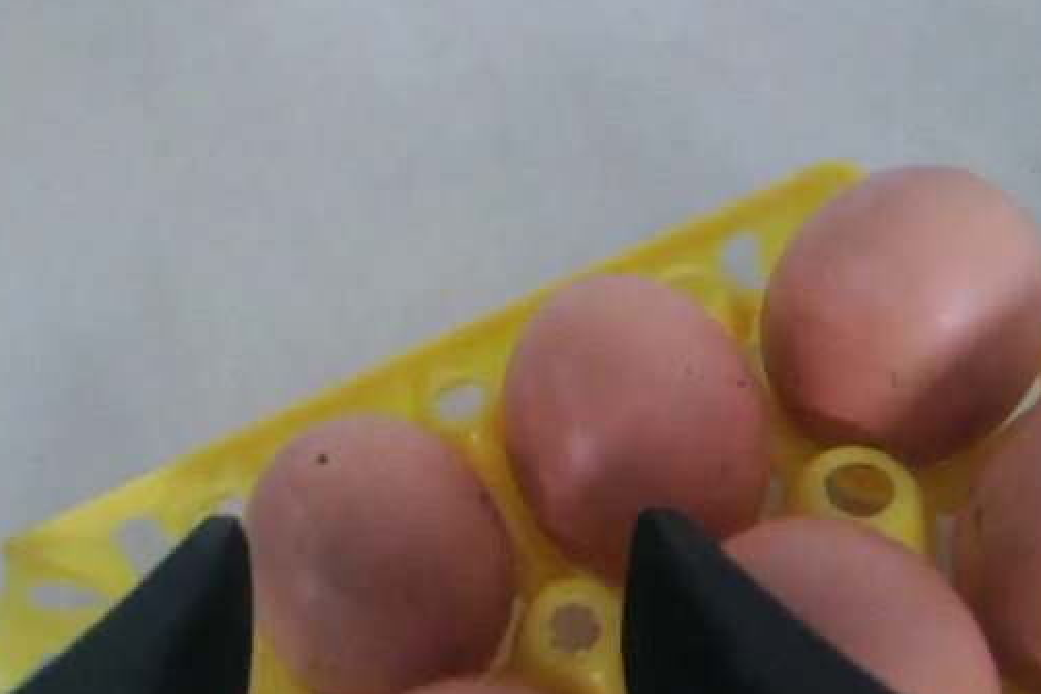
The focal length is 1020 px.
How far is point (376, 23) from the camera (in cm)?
36.6
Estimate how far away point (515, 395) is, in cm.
16.8
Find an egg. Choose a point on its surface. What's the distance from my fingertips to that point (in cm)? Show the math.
Where the fingertips would meet: pixel (432, 581), depth ≈ 12.0 cm
Egg: pixel (909, 298), depth ≈ 15.2 cm
Ahead = object depth - fingertip depth = 15.2 - 12.0 = 3.2 cm
Right of the fingertips ≈ 7.1 cm
Down from the fingertips ≈ -3.4 cm
Distance = sqrt(ahead^2 + right^2 + down^2) = sqrt(3.2^2 + 7.1^2 + (-3.4)^2) = 8.5 cm
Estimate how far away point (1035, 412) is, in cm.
14.2
